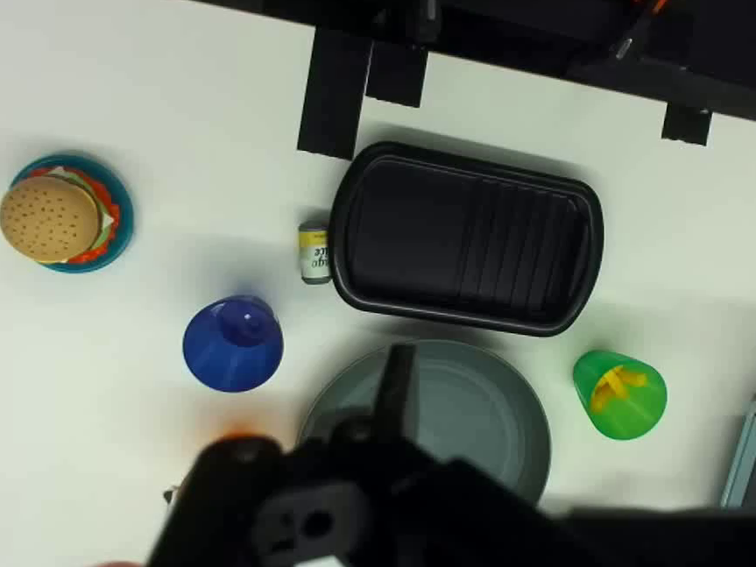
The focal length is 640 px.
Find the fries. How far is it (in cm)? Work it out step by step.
Location: (617, 386)
Edge pixels: (591, 398), (642, 372)
Size in the image = √((642 − 591)² + (398 − 372)²) = 57 px
Actual size ≈ 5.5 cm
Depth = focal length × actual size ÷ size in the image = 640 × 5.5 ÷ 57 = 61.8 cm
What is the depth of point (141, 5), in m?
0.54
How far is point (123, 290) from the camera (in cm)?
58.1
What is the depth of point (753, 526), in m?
0.09
